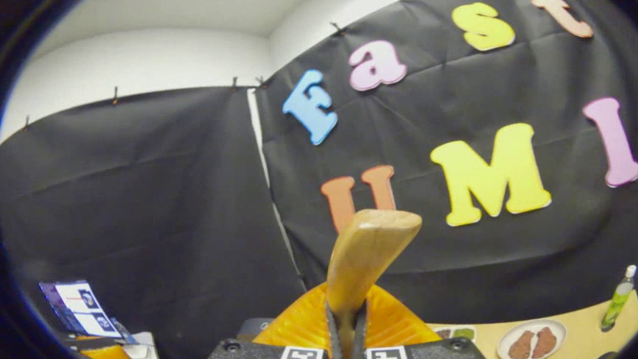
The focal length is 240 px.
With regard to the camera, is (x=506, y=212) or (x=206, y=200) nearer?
(x=506, y=212)

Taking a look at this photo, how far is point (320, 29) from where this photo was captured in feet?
4.729

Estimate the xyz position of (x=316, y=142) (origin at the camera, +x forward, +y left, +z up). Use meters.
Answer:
(1.000, 0.013, 0.181)

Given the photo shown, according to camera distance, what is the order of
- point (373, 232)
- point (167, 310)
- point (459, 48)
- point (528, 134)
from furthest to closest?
point (167, 310) → point (459, 48) → point (528, 134) → point (373, 232)

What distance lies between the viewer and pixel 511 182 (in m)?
0.540

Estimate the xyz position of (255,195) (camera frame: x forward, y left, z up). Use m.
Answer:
(1.086, 0.303, -0.083)

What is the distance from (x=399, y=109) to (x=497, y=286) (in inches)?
31.17

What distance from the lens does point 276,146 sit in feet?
3.857

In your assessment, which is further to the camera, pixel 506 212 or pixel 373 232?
pixel 506 212

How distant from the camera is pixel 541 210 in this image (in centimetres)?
46.0

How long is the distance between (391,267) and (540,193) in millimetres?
614

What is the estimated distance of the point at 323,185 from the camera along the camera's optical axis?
99.0cm

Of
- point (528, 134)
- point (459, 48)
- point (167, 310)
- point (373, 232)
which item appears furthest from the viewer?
point (167, 310)

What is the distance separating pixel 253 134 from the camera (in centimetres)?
120.1

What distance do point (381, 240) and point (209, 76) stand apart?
2002 mm

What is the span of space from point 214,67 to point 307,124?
128.4 centimetres

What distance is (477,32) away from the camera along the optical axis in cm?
52.9

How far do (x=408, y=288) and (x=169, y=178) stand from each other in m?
1.238

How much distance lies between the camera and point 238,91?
3.952ft

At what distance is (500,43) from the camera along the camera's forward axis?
1.589 feet

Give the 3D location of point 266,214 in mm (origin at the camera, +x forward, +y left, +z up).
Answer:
(1093, 253, -186)

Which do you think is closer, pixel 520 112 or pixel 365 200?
pixel 520 112

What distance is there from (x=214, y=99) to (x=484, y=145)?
1.273 metres
